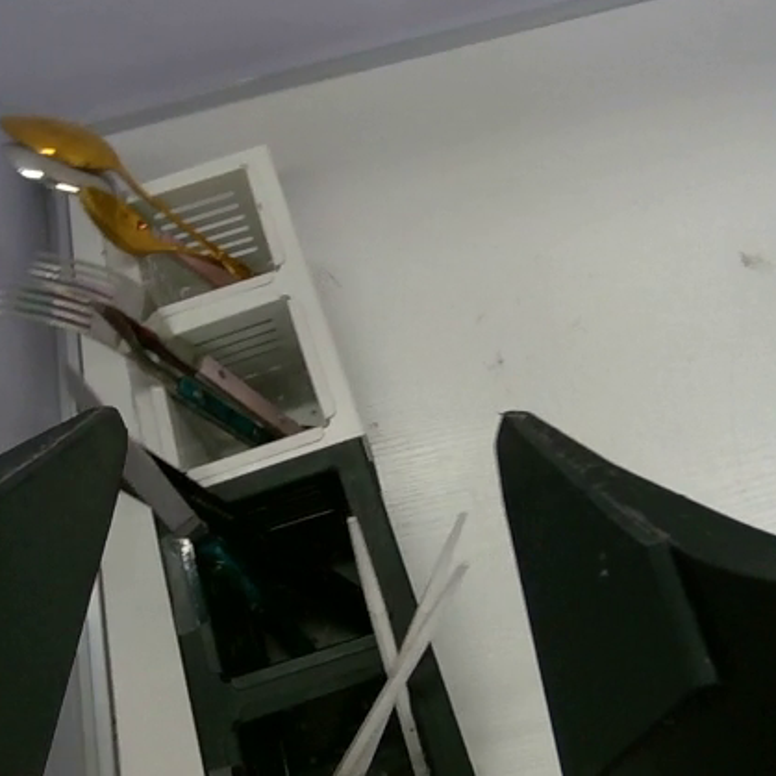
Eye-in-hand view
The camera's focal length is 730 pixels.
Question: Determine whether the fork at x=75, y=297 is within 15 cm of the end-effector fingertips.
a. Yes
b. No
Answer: b

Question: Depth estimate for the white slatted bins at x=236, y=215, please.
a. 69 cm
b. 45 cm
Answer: b

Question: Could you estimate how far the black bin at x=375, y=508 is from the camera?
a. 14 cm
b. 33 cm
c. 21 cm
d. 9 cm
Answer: b

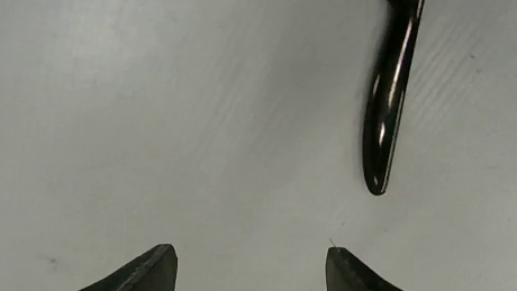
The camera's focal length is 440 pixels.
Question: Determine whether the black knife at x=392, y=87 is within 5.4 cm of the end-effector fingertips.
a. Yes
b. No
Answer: b

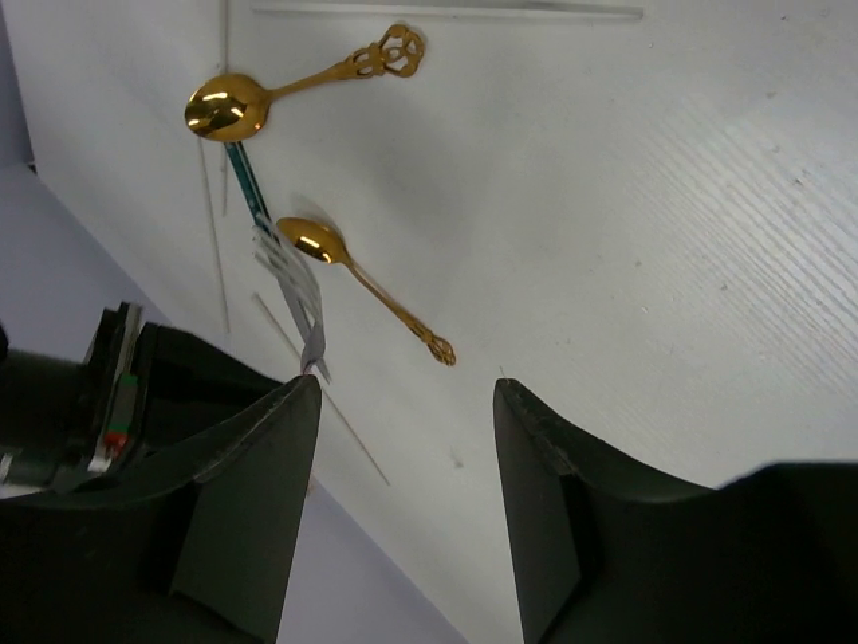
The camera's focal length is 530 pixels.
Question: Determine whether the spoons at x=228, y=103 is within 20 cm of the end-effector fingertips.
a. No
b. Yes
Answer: a

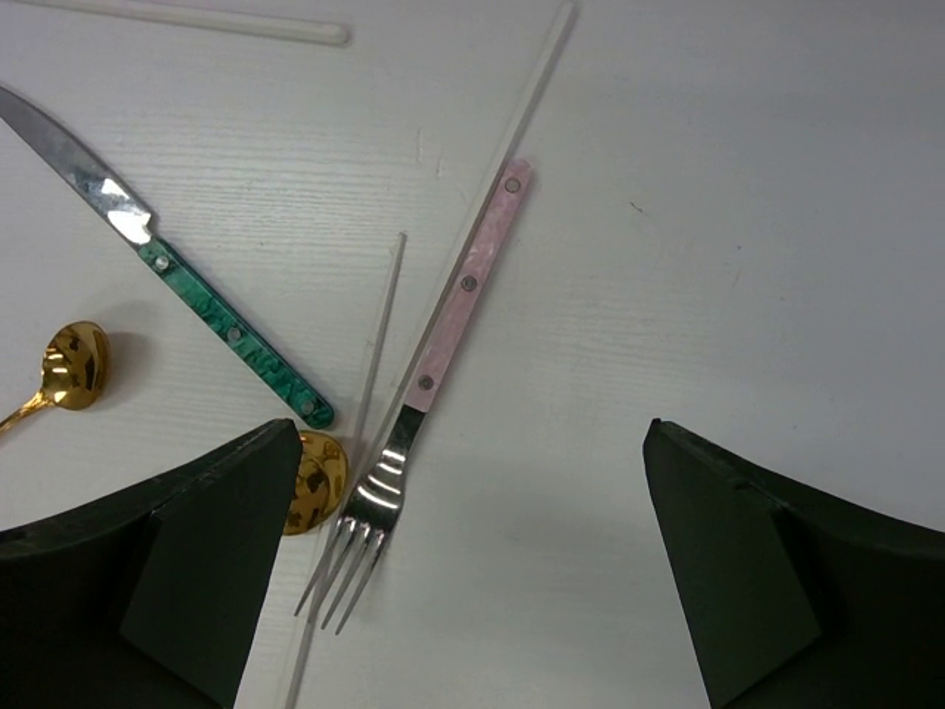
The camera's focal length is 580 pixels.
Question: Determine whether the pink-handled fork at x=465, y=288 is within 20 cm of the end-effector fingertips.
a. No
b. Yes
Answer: b

